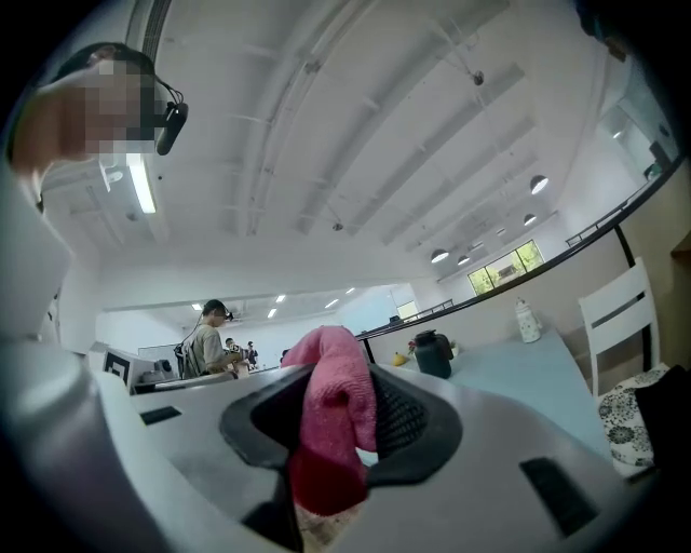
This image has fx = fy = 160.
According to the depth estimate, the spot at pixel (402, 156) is 8.6 feet from the camera.
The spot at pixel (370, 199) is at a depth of 11.7 feet.
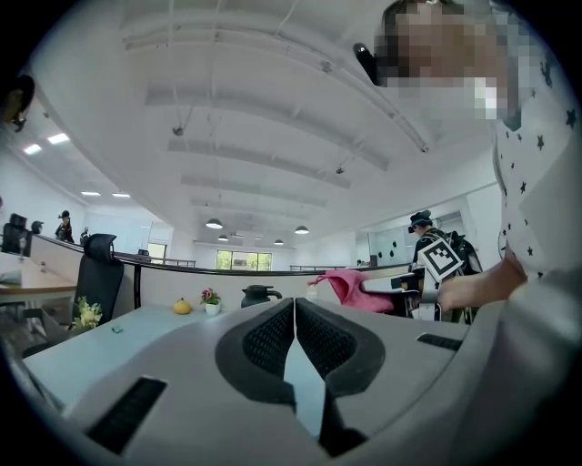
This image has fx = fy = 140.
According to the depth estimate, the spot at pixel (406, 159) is 8.9 feet from the camera.
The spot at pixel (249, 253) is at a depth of 19.5 feet.
